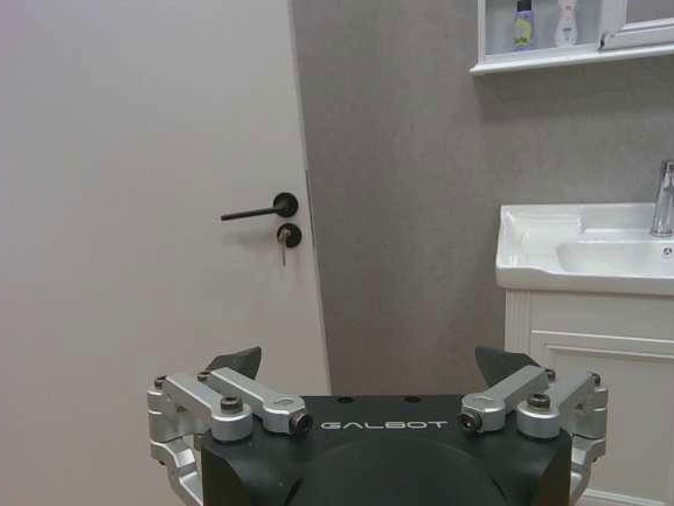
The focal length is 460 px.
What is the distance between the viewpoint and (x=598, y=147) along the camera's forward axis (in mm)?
1189

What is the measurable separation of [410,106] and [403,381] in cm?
92.2

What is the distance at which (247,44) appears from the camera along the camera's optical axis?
858mm

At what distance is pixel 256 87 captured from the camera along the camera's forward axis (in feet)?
2.874

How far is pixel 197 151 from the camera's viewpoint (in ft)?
3.031

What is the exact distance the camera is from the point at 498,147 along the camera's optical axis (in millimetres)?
1270

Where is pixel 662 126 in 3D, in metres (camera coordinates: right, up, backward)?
(0.827, 0.320, -1.128)

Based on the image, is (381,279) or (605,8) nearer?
(605,8)

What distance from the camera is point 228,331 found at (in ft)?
3.380

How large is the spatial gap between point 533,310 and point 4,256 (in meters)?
1.153

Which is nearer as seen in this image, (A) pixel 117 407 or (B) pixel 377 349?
(A) pixel 117 407

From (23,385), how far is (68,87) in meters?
0.723

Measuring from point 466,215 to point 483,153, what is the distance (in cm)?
18.6

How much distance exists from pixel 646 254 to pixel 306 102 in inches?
38.86

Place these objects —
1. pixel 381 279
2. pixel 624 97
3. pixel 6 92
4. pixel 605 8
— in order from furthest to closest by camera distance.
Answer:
pixel 381 279, pixel 624 97, pixel 605 8, pixel 6 92

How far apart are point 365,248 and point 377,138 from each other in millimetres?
353

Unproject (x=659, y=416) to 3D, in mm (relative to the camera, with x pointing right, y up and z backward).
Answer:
(654, -332, -905)

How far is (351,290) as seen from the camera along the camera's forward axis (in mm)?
1558

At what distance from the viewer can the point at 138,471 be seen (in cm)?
117.5

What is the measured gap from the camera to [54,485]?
119.7cm

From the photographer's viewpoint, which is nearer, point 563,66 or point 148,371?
point 148,371

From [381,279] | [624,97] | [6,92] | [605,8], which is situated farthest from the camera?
[381,279]

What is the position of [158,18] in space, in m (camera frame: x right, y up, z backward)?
(-0.339, 0.446, -0.862)
